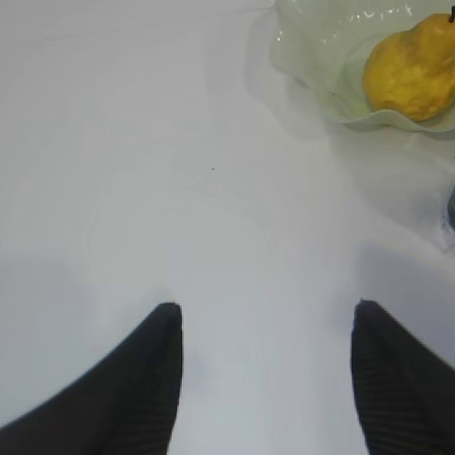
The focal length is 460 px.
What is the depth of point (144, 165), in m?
0.398
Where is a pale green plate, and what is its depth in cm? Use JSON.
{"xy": [325, 42], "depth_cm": 43.3}
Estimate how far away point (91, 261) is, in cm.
36.0
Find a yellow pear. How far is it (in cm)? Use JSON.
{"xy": [413, 70], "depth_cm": 33.9}
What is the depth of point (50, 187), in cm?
39.8
